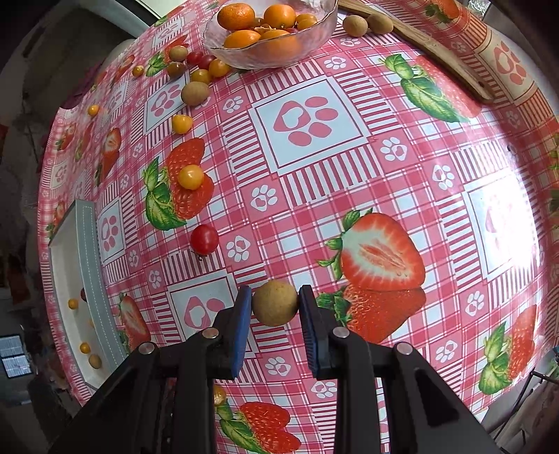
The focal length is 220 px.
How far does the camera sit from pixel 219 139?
164 mm

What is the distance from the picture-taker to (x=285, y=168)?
0.146m

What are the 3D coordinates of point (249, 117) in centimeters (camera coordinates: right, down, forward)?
(-2.0, -10.0, 15.6)

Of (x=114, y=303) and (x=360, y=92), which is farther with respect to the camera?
(x=114, y=303)

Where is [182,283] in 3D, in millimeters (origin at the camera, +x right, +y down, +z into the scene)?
(-79, 39, 171)

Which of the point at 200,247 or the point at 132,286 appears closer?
the point at 200,247

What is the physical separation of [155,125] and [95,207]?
157 millimetres

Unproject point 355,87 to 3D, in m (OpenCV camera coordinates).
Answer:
(0.064, -0.118, 0.129)

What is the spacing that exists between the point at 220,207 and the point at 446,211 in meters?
0.166

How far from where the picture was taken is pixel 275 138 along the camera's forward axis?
0.149 meters

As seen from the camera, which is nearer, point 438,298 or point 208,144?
point 438,298

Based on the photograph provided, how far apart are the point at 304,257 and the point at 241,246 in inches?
1.81

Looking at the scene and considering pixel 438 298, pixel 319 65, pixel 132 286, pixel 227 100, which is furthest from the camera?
pixel 132 286

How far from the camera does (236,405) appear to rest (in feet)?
0.506

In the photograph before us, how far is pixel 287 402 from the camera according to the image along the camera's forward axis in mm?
140

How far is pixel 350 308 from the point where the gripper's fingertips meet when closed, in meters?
0.050

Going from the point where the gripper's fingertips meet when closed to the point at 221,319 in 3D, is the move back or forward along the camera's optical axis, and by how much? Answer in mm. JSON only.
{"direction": "back", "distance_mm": 40}

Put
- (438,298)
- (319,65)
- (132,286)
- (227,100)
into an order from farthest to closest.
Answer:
(132,286) > (227,100) > (319,65) > (438,298)

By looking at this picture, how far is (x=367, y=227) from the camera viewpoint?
5.02 inches

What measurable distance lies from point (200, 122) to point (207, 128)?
1.5 centimetres

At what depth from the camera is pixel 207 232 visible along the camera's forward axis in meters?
0.148

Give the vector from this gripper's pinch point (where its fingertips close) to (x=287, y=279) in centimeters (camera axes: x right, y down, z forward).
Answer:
(0.8, -0.9, 1.4)

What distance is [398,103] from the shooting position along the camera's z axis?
0.390 ft

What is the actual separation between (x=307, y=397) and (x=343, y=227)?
0.134 meters

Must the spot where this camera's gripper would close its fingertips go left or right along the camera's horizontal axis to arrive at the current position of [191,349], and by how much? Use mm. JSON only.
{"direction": "left", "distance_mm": 30}

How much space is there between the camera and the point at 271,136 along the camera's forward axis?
150 millimetres

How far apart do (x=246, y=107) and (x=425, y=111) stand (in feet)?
0.484
